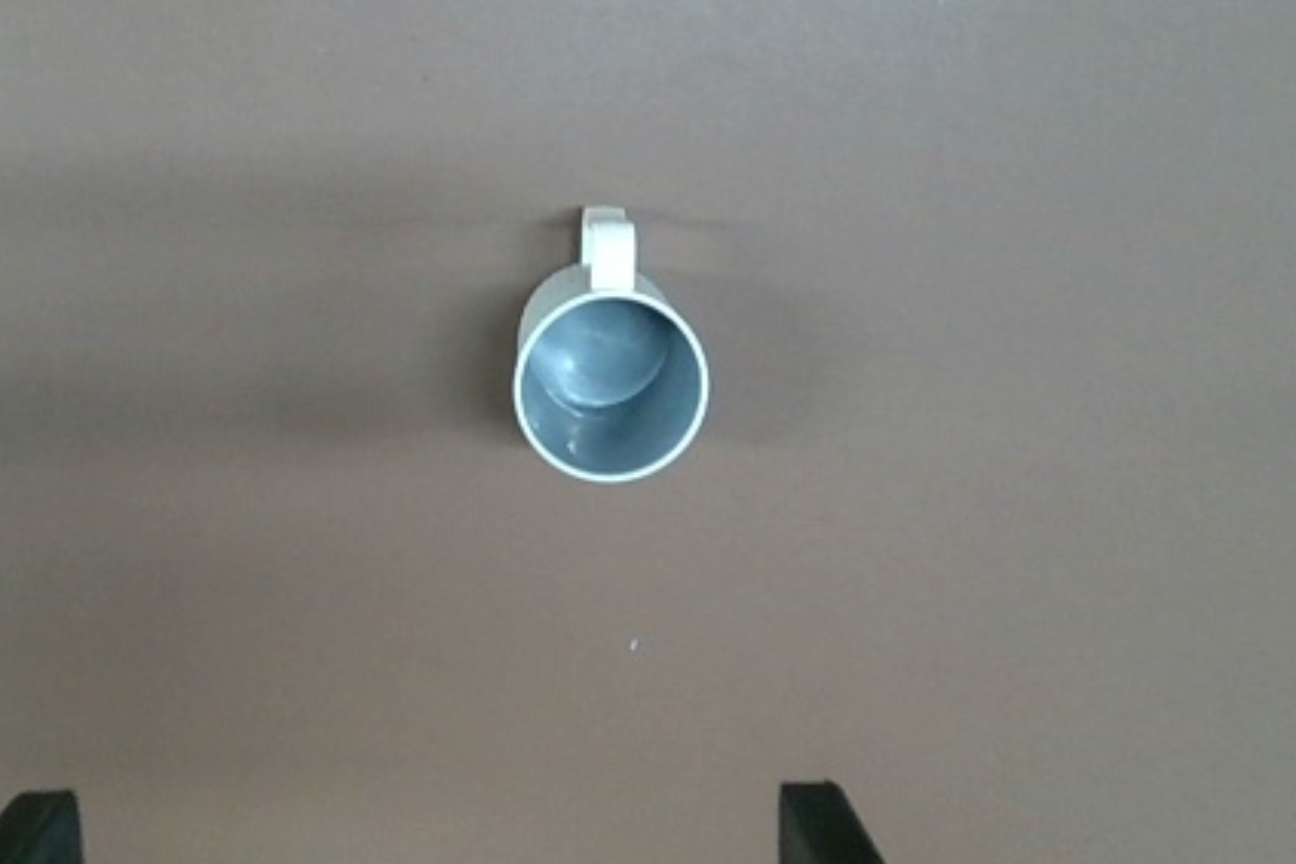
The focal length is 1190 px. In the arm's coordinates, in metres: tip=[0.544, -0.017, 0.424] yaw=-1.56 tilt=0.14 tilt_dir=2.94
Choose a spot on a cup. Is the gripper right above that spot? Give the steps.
Cup: at (611, 375)
Spot straight below the gripper: (507, 274)
Error right in the picture: about 0.050 m
Error up in the picture: about -0.049 m
Picture right, in the arm's axes = (cos(yaw), sin(yaw)) = (cos(-1.56), sin(-1.56)) = (0.011, -1.000)
Picture up, in the arm's axes = (-sin(yaw), cos(yaw)) = (1.000, 0.011)
Move = error right * picture right + error up * picture up = 0.050 * (0.011, -1.000) + (-0.049) * (1.000, 0.011) = (-0.048, -0.051) m
New position = tip + move = (0.544, -0.017) + (-0.048, -0.051) = (0.496, -0.068) m
Length of the move = sqrt((-0.048)^2 + (-0.051)^2) = 0.070 m
Lined up (within 0.02 m)? 0.070 >= 0.02, so no
